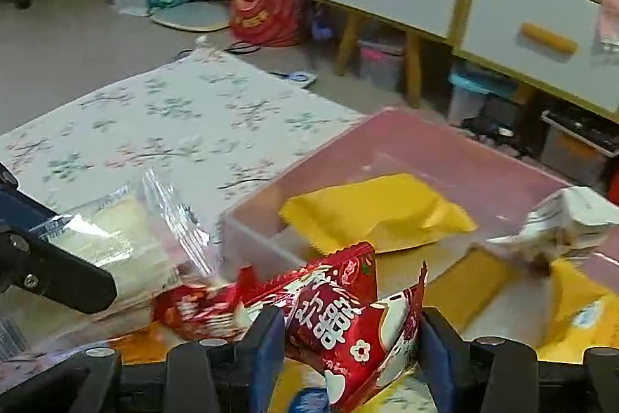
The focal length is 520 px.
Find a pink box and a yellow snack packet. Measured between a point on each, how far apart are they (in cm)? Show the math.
Pink box: pixel (497, 187), depth ~ 39.4 cm
Yellow snack packet: pixel (395, 213), depth ~ 31.1 cm
Offset across the image ~ 8.8 cm
Depth offset = 39.4 - 31.1 = 8.3 cm
Straight-line distance = sqrt(offset across the image**2 + depth offset**2) = sqrt(8.8**2 + 8.3**2) = 12.1 cm
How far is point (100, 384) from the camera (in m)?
0.073
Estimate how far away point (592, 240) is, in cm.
31.4
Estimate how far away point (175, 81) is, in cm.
50.9
